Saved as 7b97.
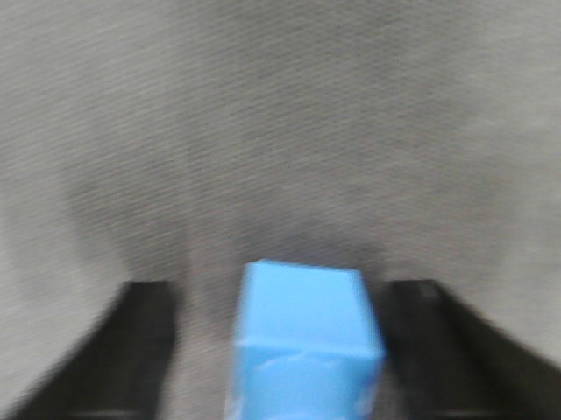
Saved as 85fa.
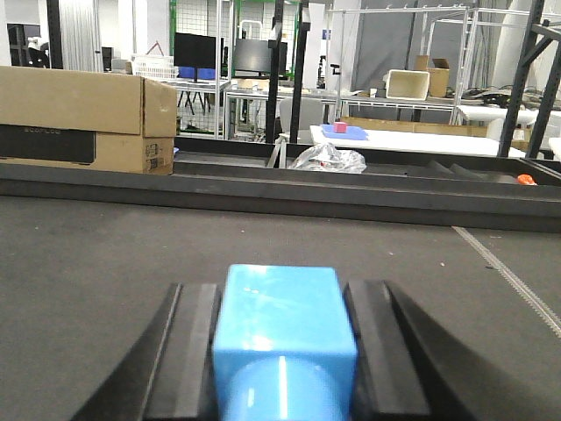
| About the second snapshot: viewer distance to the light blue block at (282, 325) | 8.9 centimeters. |
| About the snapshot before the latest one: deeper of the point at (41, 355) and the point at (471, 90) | The point at (41, 355). |
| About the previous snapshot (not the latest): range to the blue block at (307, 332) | 8.9 centimeters. |
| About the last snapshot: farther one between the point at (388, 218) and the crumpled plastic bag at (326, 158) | The crumpled plastic bag at (326, 158). |
